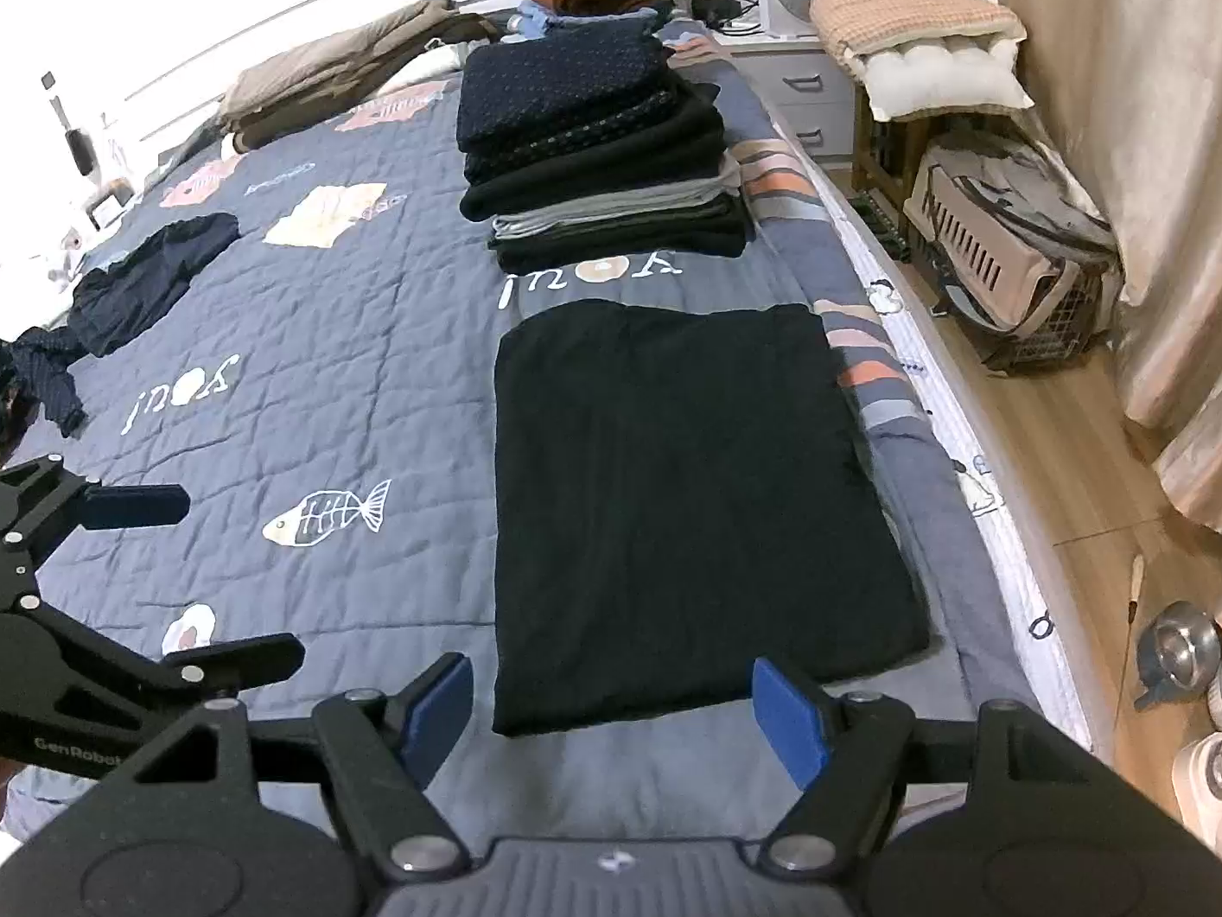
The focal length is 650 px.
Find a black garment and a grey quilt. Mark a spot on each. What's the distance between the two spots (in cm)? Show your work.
Black garment: pixel (690, 522), depth ≈ 43.6 cm
Grey quilt: pixel (316, 385), depth ≈ 63.3 cm
Gap across the image ≈ 40.1 cm
Depth gap = 63.3 − 43.6 = 19.7 cm
Total distance = √(gap across the image² + depth gap²) = √(40.1² + 19.7²) = 44.7 cm
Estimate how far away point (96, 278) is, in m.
0.94
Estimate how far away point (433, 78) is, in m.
1.24
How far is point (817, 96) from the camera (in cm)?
138.6
